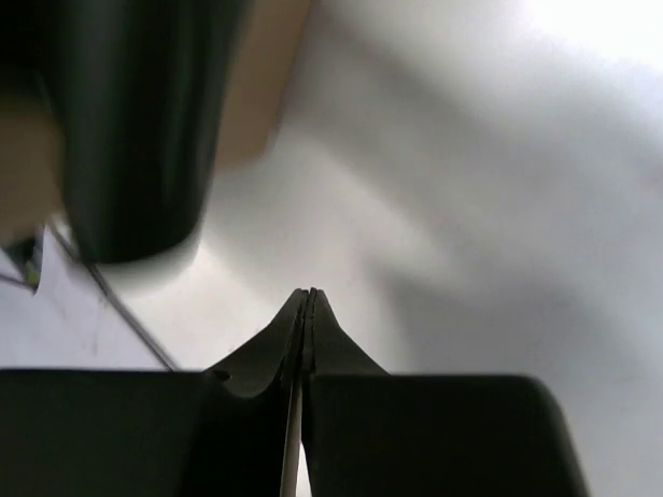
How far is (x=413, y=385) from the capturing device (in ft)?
0.110

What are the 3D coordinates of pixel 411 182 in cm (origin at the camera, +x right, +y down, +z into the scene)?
(3.5, -2.9, 18.7)

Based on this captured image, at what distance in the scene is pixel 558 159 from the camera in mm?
154

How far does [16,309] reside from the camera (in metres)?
0.480

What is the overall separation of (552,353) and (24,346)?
0.581 m

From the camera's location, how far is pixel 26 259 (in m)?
0.426

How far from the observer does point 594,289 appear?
0.161 meters

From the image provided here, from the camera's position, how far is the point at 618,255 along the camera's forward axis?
0.503 ft

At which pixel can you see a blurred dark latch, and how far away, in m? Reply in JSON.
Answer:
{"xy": [133, 117], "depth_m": 0.051}

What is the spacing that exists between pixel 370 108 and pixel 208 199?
12.2cm

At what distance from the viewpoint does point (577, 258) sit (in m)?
0.161

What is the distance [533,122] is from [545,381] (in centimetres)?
10.9

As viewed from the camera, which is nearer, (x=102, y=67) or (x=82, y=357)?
(x=102, y=67)

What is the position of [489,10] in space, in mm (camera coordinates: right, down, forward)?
(57, -86, 151)

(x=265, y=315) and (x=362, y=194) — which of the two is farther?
(x=265, y=315)

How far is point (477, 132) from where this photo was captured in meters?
0.166

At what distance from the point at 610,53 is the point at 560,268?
0.251 feet

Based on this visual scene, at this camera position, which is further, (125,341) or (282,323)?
(125,341)
